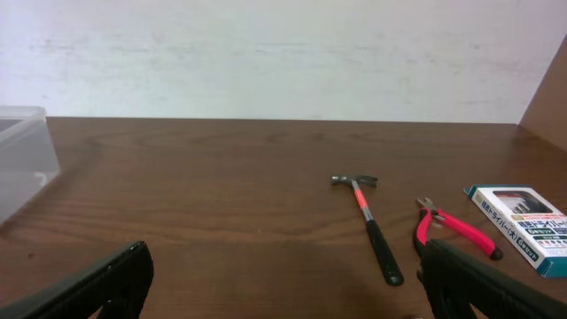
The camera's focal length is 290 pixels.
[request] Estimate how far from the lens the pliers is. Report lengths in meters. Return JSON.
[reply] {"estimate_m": 0.356}
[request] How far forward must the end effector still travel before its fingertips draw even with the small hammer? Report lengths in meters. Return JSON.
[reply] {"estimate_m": 0.152}
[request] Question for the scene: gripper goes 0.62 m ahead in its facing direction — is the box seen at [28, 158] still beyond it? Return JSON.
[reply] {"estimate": false}
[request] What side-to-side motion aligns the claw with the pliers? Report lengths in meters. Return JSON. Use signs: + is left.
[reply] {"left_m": -0.184}
